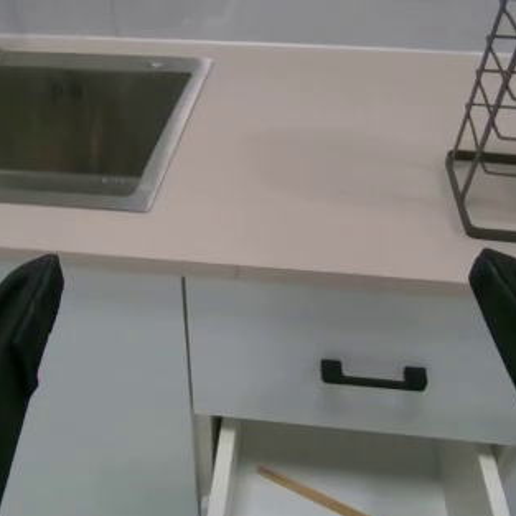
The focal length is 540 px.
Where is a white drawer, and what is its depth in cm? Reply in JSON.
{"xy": [422, 483], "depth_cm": 73.8}
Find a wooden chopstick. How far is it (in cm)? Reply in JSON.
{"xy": [284, 480], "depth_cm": 73.8}
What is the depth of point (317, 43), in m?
0.896
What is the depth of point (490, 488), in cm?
60.1
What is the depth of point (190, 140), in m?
0.620
